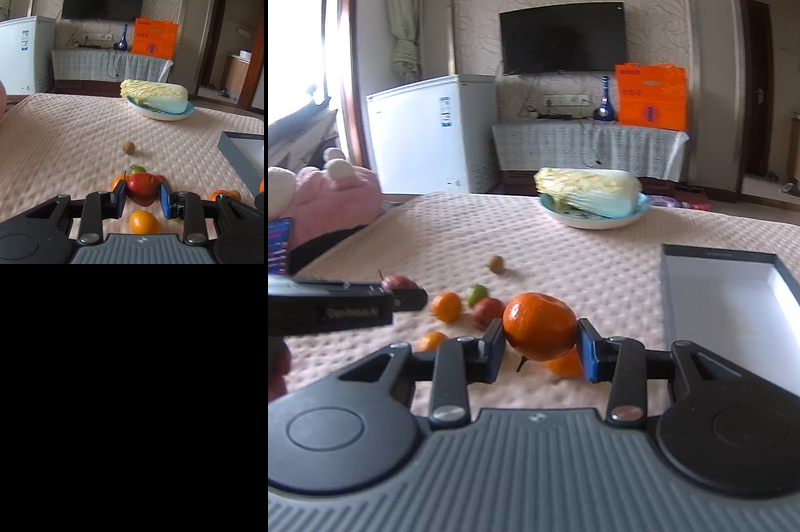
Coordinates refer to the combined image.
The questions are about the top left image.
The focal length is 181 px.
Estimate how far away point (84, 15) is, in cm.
159.0
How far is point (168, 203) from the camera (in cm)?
10.7
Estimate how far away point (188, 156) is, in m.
0.357
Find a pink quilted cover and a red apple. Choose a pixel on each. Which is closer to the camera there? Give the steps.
Pink quilted cover: at (59, 140), depth ≈ 33.2 cm
Red apple: at (143, 187), depth ≈ 13.7 cm
Comparison: 13.7 < 33.2
Answer: red apple
